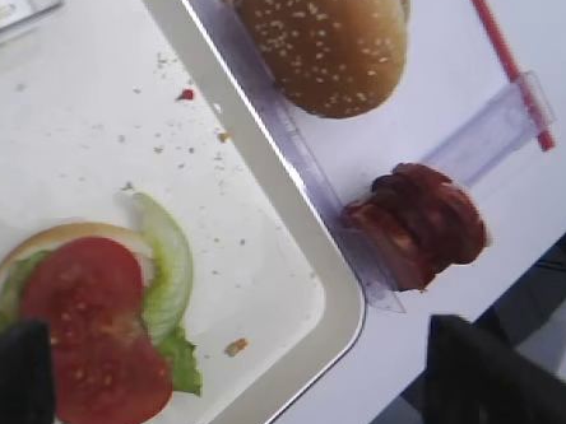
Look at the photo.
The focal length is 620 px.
Need to know if point (448,298) is further from the camera than point (209,126). Yes
Under 10 cm from the camera, point (182,280)? No
In this picture, how far from the camera is point (319,66)? Somewhere near 27.4 cm.
How far away from the viewer does point (166,78) sit? Its depth is about 30.6 cm.
How much distance separates the camera from point (546,158)? The depth is 42.7 cm.
Depth estimate for point (388,251), please. The camera is 31.4 cm from point (388,251).
So how far is point (388,251) from point (182,280)? That's roughly 10.2 cm.
